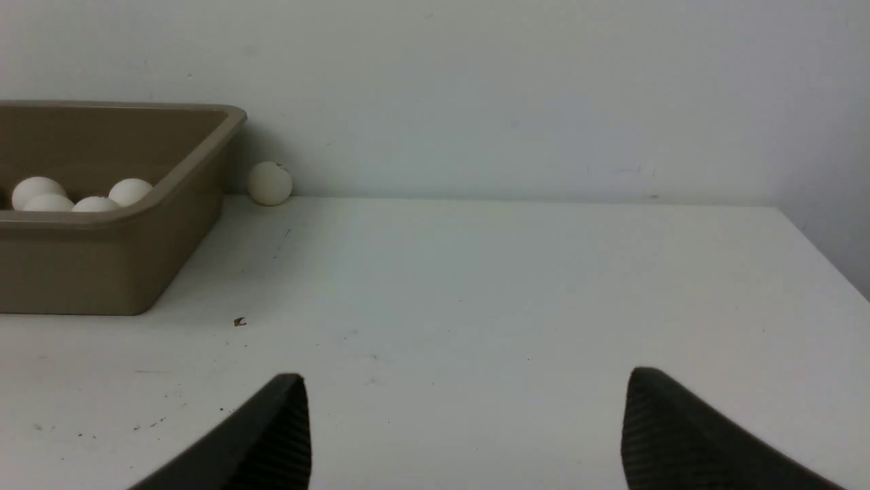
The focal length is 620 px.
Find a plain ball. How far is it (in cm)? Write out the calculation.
Location: (270, 181)
Endpoints: (247, 183), (291, 183)
Size in pixels = 291 − 247 = 44 px
True size ≈ 4.0 cm
Depth = focal length × true size / size in pixels = 620 × 4.0 / 44 = 56.4 cm
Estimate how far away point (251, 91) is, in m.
0.561
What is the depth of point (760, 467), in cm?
8.1
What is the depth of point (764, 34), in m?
0.524
